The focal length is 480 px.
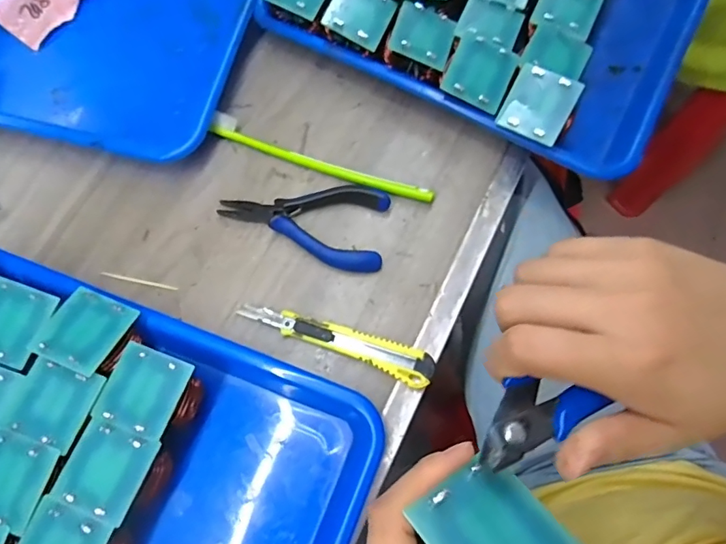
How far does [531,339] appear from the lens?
0.551 feet

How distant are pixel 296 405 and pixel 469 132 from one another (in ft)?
0.817

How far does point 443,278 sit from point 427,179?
0.085 meters

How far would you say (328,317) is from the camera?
0.344 metres

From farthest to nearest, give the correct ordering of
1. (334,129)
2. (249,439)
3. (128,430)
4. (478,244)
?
1. (334,129)
2. (478,244)
3. (249,439)
4. (128,430)

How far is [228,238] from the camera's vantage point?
36.8 centimetres

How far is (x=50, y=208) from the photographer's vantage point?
15.11 inches

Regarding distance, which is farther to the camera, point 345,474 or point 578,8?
point 578,8

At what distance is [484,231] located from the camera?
0.359m

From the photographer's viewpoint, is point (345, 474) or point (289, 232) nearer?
point (345, 474)

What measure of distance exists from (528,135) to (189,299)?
0.272 metres

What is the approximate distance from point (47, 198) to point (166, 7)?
197mm

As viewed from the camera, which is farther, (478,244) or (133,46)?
(133,46)

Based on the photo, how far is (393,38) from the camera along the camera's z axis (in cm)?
36.0

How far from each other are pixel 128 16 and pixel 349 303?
33.1 centimetres

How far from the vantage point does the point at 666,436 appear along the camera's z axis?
161 millimetres

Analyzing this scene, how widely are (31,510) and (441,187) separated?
33.3 centimetres

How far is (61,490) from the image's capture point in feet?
0.901

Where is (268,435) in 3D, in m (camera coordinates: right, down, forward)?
(-0.063, 0.110, 0.324)

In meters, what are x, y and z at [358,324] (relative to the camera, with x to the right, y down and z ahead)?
(-0.002, 0.037, 0.342)

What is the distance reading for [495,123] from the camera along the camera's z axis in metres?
0.350

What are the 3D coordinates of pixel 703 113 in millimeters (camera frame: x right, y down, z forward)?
(864, -402, 1188)

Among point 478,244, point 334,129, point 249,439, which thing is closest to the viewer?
point 249,439
